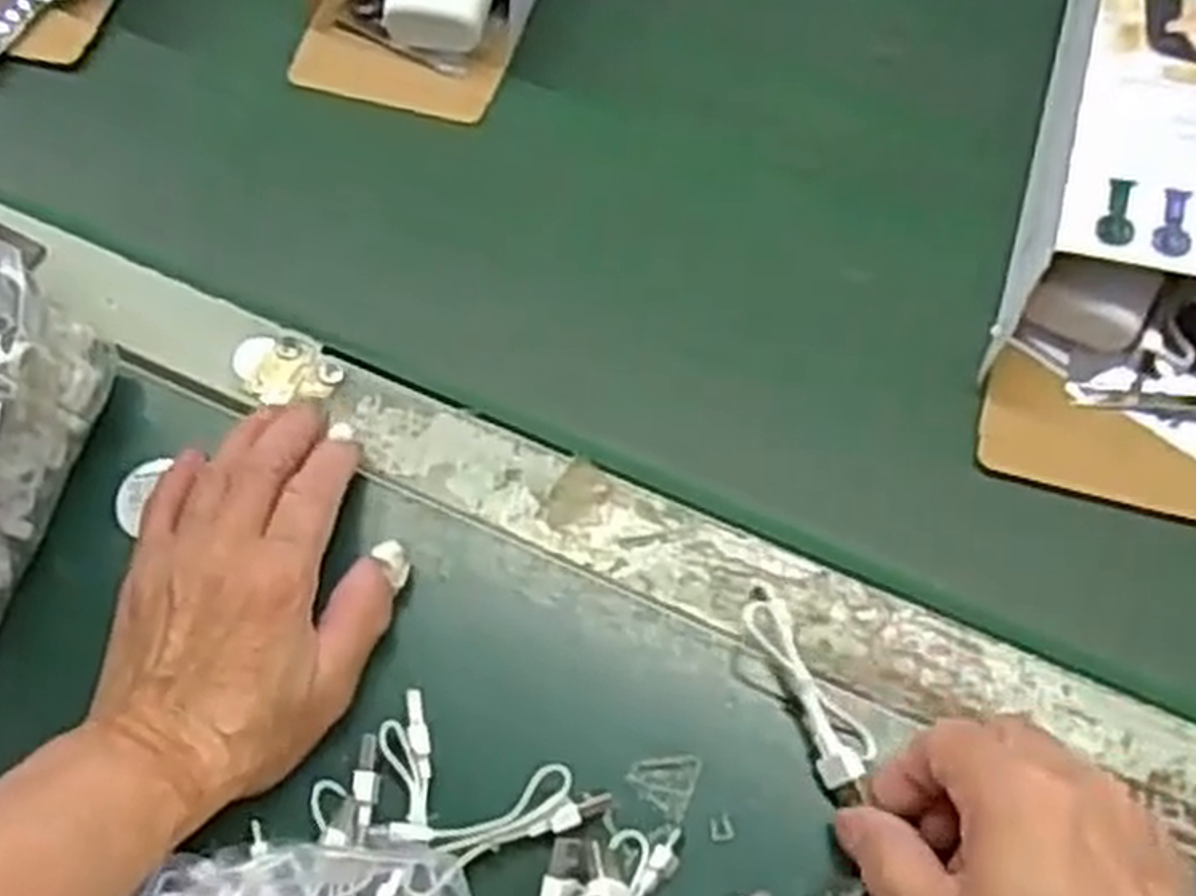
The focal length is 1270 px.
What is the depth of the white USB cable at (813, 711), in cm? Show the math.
Edges: (759, 586), (863, 803)
Actual size ≈ 7.9 cm
Size in the image = √((863 - 759)² + (803 - 586)²) = 241 px
Depth = focal length · actual size / size in the image = 1270 · 7.9 / 241 = 41.6 cm
